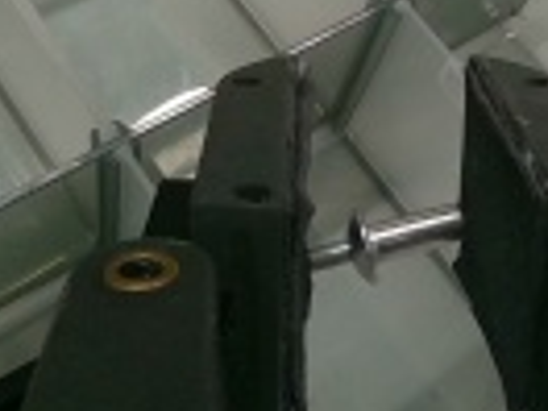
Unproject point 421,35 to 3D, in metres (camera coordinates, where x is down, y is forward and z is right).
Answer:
(-0.025, 0.132, 0.022)

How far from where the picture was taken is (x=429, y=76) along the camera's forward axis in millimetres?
136

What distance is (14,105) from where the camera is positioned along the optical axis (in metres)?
0.16

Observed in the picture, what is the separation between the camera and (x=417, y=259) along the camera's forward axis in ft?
0.53

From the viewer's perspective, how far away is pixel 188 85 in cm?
17.0

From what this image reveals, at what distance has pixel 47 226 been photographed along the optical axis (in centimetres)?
13.0

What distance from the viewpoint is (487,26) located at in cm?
17.9

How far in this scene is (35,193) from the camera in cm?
11.5

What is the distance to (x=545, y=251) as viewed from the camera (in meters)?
0.07

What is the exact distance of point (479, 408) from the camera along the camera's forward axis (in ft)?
0.50
